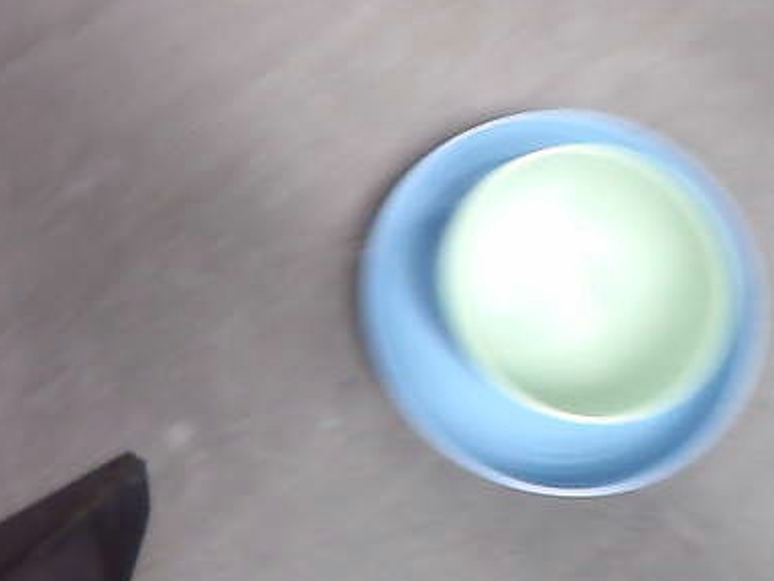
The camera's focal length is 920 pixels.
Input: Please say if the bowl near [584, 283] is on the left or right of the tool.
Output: right
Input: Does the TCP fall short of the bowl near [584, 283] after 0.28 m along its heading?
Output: yes
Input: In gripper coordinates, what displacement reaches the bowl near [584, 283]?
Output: 0.047 m to the right, 0.115 m down and 0.348 m forward
